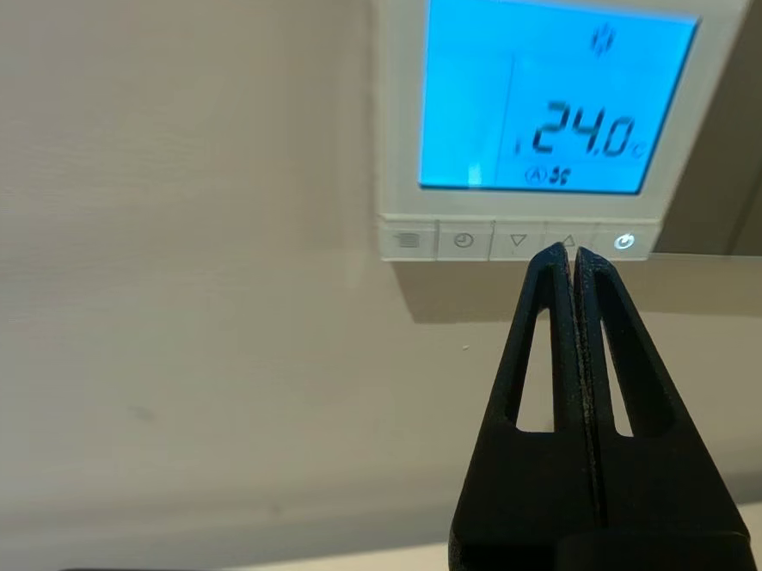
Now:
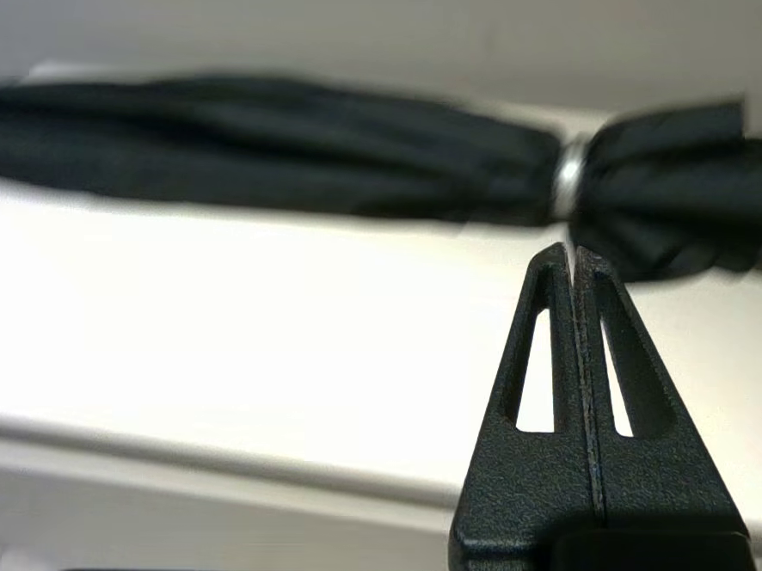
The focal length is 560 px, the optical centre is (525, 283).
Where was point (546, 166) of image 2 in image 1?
out of view
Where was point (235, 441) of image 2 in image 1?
out of view
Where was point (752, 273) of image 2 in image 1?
out of view
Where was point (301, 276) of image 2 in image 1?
out of view
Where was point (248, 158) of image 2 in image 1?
out of view
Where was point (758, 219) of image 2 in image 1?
out of view
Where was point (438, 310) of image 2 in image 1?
out of view
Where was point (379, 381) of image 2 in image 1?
out of view
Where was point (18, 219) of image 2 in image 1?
out of view
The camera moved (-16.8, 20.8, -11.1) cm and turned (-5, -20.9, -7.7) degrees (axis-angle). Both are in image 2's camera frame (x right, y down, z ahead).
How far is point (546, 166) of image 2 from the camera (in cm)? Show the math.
Match in image 1: out of view, so can't triangulate
Estimated depth ≈ 29.7 cm
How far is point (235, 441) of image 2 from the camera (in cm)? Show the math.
Match in image 1: out of view, so can't triangulate
Estimated depth ≈ 22.9 cm
